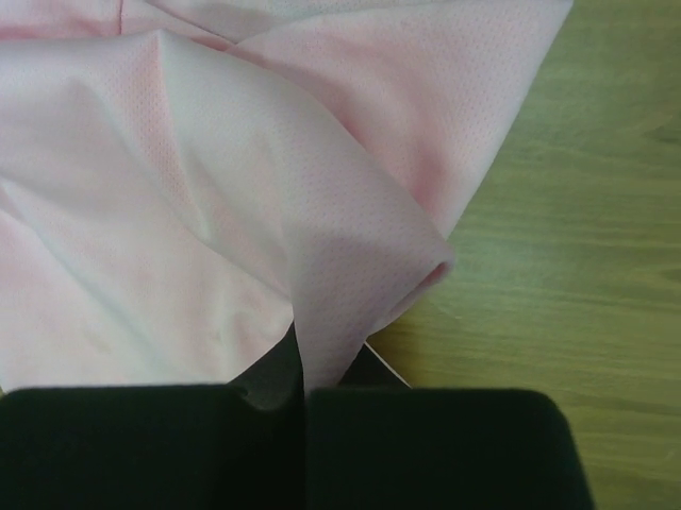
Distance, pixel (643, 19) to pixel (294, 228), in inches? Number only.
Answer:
5.9
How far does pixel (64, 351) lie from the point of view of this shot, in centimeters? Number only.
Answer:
20.9
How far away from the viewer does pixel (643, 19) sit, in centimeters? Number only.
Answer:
14.8
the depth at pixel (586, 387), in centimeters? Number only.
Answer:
21.1
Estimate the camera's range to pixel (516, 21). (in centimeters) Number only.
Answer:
13.9
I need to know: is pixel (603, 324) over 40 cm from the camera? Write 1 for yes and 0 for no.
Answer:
0
